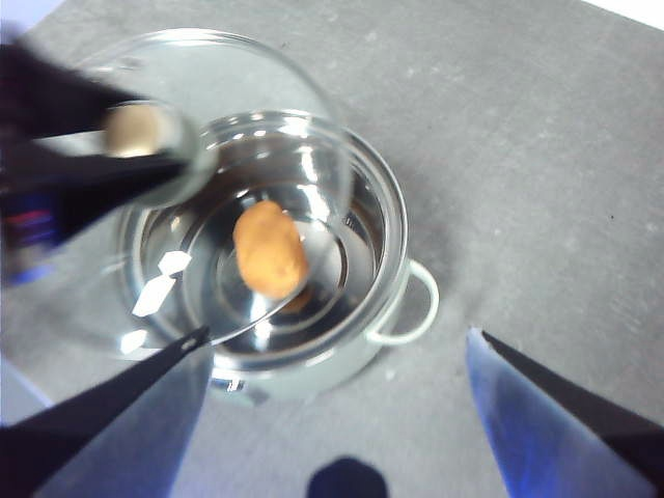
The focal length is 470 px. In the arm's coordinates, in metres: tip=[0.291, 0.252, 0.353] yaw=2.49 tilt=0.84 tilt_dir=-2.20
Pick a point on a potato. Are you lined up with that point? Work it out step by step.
Potato: at (269, 250)
Going straight down, the gripper lands at: (347, 441)
Error right in the image ~ -0.067 m
Error up in the image ~ 0.144 m
Image right, in the arm's axes = (cos(yaw), sin(yaw)) = (cos(2.49), sin(2.49)) = (-0.795, 0.606)
Image up, in the arm's axes = (-sin(yaw), cos(yaw)) = (-0.606, -0.795)
Move = error right * image right + error up * image up = -0.067 * (-0.795, 0.606) + 0.144 * (-0.606, -0.795) = (-0.034, -0.155) m
Target = tip + move = (0.291, 0.252) + (-0.034, -0.155) = (0.257, 0.097) m
Distance to move = sqrt((-0.034)**2 + (-0.155)**2) = 0.159 m
Lined up (within 0.02 m)? 0.159 >= 0.02, so no
